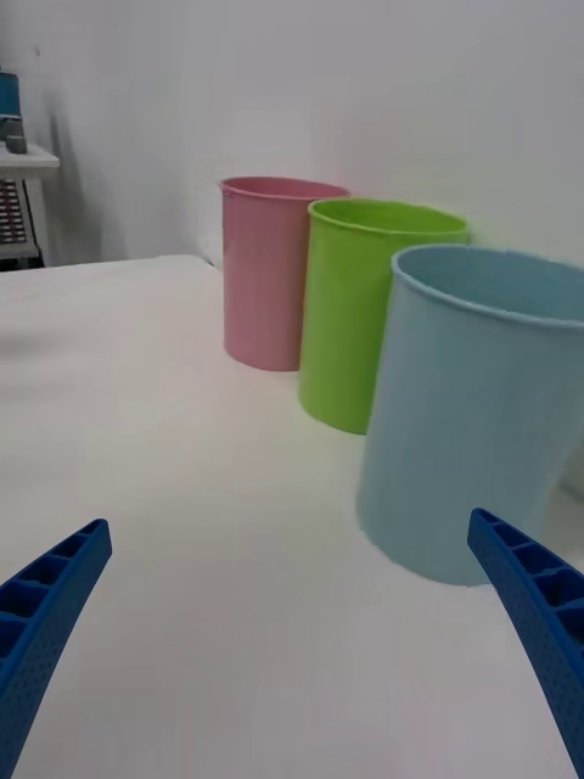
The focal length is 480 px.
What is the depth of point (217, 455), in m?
0.483
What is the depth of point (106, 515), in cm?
40.2
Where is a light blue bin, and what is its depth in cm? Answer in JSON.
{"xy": [481, 414], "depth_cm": 29.1}
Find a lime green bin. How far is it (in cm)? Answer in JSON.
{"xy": [365, 317], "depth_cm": 46.1}
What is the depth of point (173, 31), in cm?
92.2
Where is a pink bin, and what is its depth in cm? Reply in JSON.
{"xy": [268, 274], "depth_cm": 57.2}
